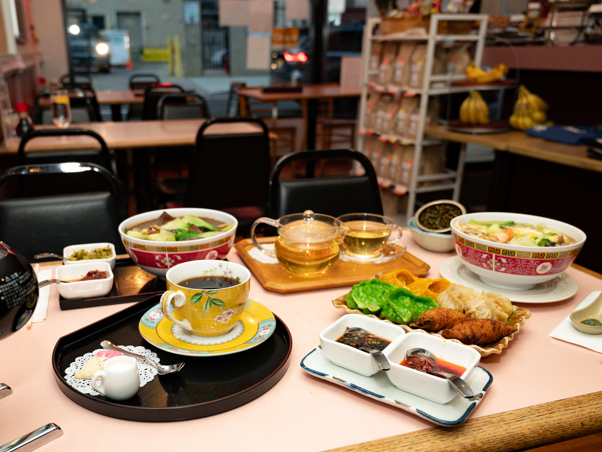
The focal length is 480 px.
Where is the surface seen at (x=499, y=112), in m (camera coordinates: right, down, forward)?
(1.88, -1.08, 4.61)

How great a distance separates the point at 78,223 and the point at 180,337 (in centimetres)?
71

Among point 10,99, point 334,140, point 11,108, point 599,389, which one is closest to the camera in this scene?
point 599,389

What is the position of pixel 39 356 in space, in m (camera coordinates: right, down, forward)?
(-0.40, 0.20, 0.72)

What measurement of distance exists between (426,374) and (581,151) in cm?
233

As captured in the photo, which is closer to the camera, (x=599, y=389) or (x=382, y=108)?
(x=599, y=389)

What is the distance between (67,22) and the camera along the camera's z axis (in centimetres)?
530

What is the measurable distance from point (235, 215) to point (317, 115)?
133 inches

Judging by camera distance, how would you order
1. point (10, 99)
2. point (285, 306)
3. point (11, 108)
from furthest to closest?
point (10, 99), point (11, 108), point (285, 306)

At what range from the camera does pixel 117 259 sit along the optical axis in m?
1.11

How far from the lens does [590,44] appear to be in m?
3.04

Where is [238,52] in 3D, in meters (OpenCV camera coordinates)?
(-0.72, -1.97, 5.51)

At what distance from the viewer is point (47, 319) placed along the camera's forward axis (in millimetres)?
841

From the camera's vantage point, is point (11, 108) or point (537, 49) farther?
point (537, 49)

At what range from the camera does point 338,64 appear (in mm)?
5892

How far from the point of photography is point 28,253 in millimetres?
1239

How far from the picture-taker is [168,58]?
17.5 ft

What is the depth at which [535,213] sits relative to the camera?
281cm

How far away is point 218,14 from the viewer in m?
5.29

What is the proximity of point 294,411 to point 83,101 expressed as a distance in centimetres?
383

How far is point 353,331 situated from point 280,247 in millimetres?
319

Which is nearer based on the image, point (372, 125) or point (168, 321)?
point (168, 321)

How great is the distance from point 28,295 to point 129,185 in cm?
453
